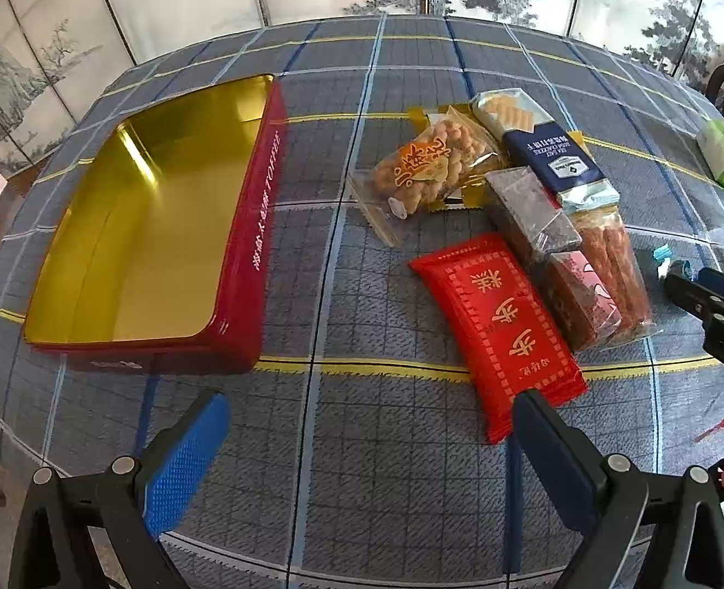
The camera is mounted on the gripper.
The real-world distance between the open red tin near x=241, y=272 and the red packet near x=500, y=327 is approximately 13 centimeters.
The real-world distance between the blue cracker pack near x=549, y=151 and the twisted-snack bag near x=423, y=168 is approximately 9 centimeters.
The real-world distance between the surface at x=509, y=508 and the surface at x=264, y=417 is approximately 13 centimeters.
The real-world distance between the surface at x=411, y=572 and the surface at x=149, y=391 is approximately 17 centimeters.
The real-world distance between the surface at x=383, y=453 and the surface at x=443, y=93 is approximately 31 centimeters.
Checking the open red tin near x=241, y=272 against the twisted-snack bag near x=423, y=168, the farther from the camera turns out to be the twisted-snack bag.
